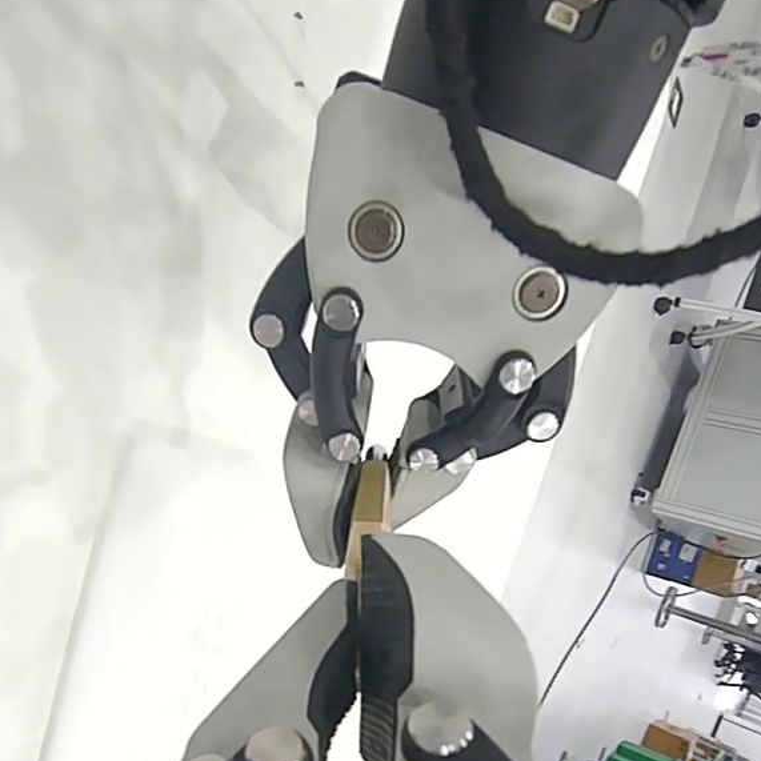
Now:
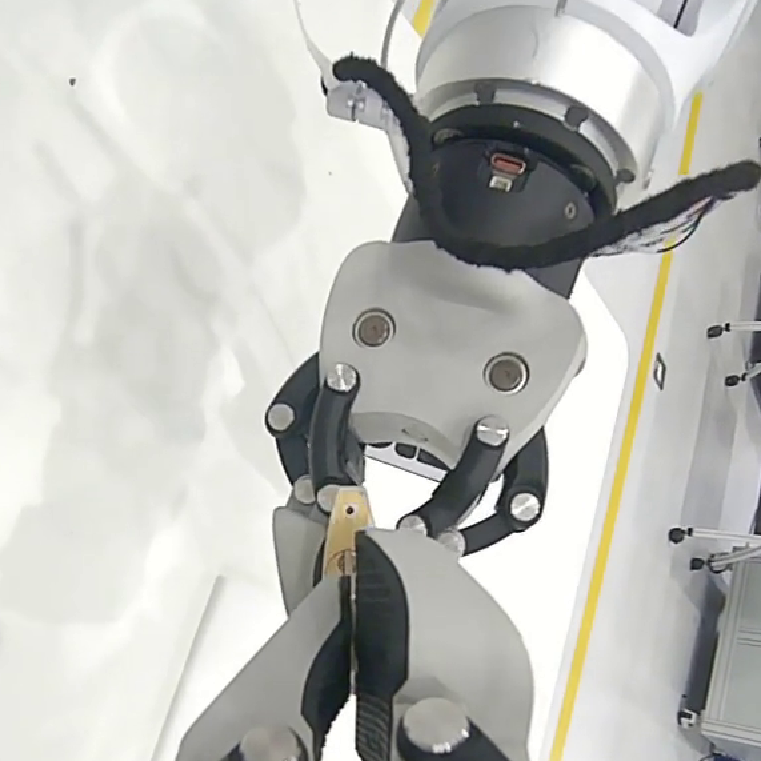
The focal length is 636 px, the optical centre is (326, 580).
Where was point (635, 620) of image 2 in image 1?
[605, 396]
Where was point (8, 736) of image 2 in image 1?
out of view
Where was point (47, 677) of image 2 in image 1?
out of view
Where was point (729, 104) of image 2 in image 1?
out of view
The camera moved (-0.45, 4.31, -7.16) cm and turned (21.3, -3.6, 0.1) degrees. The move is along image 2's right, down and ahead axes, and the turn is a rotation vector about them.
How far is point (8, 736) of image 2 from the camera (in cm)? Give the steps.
In image 1: out of view, so can't triangulate
Depth by eye ≈ 26.8 cm
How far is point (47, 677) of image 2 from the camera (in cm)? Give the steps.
In image 1: out of view, so can't triangulate
Depth by eye ≈ 27.8 cm
